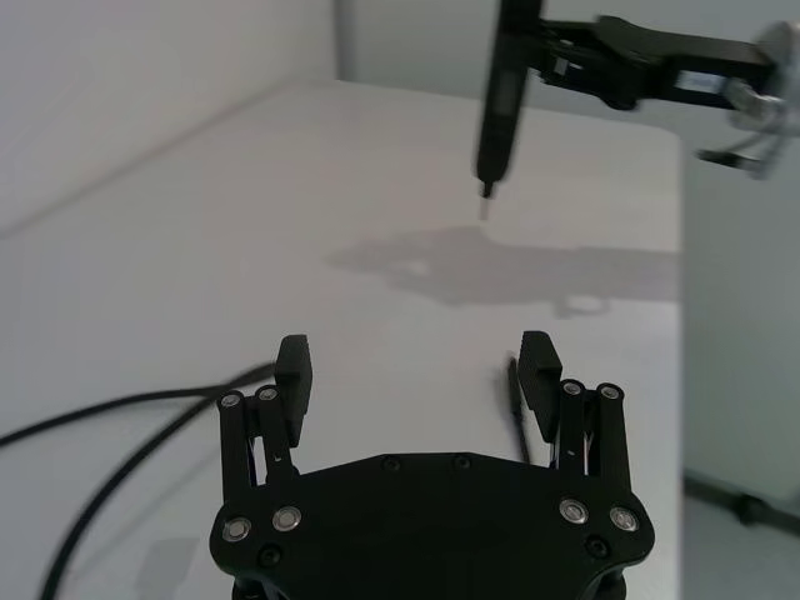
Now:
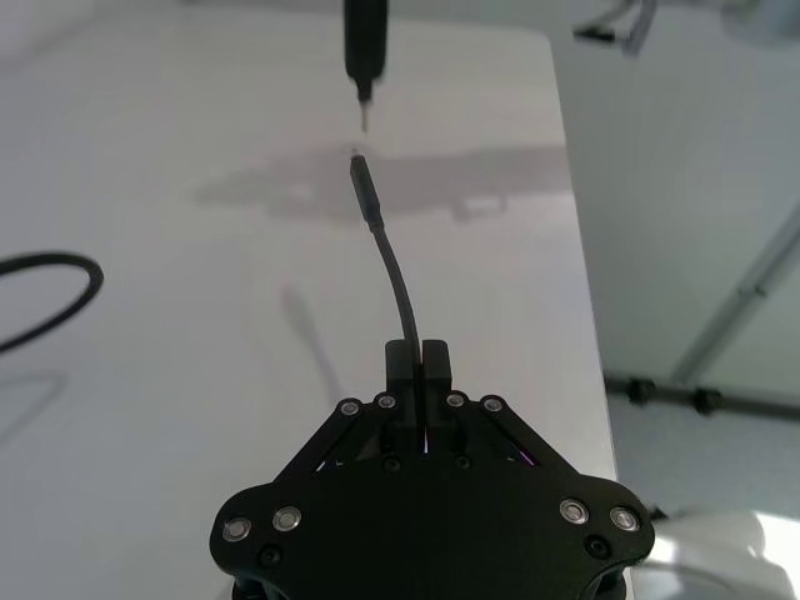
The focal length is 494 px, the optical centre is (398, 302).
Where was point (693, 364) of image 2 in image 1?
out of view
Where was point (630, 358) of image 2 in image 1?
[740, 469]
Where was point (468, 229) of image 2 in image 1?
[568, 325]
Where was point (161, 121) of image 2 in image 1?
[312, 188]
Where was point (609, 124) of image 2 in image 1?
[738, 222]
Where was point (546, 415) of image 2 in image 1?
hidden
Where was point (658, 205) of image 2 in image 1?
[788, 311]
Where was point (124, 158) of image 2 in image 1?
[279, 217]
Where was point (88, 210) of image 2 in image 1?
[245, 259]
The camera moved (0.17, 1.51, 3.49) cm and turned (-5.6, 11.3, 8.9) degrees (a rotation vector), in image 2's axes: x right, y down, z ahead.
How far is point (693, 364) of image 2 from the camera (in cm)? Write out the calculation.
Same point in image 1: out of view, so can't triangulate
Depth ≈ 101.5 cm
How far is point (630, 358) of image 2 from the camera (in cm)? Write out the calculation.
Same point in image 1: (740, 469)
Lens distortion: small
Corrected for the turn = (740, 469) rotated by (5.6, -11.3, -8.9) degrees = (621, 362)
Disparity in x = 621 - 630 = -9 px, too small to triangulate
Depth ≈ 103.0 cm
